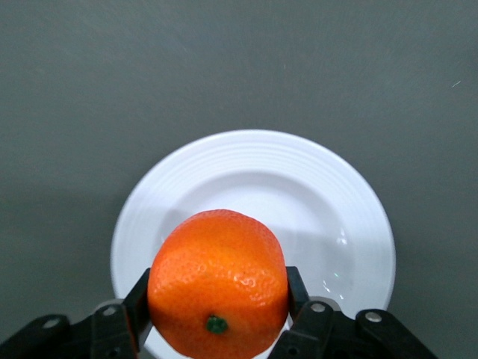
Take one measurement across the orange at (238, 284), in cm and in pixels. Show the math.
True size ≈ 6.2 cm
Edge pixels: (148, 284), (287, 284)
Size in the image = 287 − 148 = 139 px
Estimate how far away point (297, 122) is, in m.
0.241
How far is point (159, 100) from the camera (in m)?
0.240
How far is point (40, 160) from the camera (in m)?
0.250
